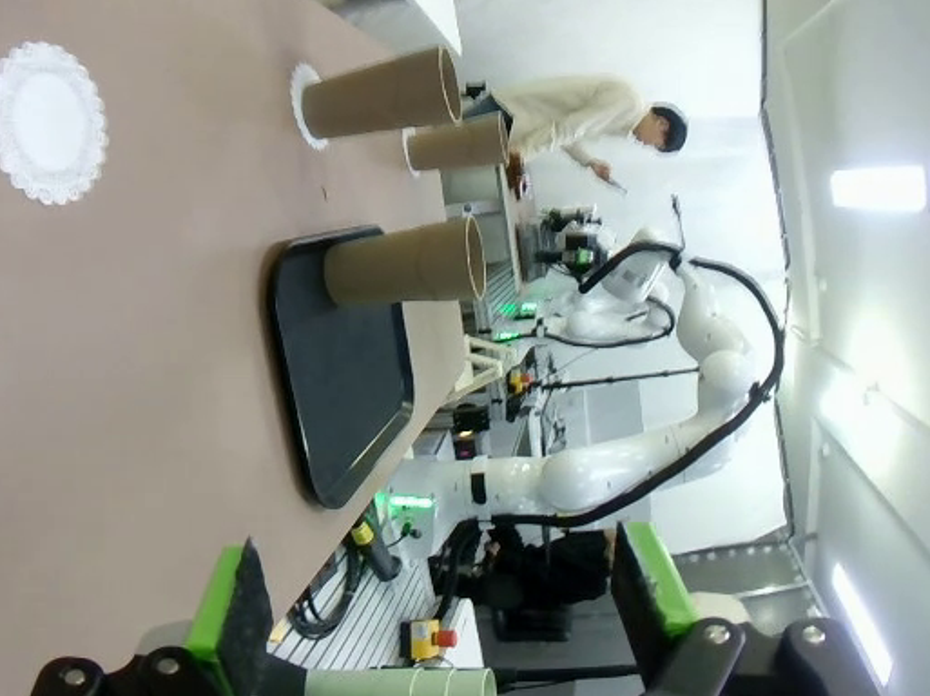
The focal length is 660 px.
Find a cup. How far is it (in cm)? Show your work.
Pixel: (426, 263)
Opposite edges: (398, 232), (410, 300)
Size in pixels = √((410 − 398)² + (300 − 232)²) = 69 px
Physical size ≈ 6.9 cm
Depth = focal length × physical size ÷ size in pixels = 660 × 6.9 ÷ 69 = 66.0 cm
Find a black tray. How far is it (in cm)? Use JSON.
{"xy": [341, 357], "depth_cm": 70.2}
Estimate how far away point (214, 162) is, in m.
0.498
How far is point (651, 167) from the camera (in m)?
3.272
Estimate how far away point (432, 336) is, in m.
1.076
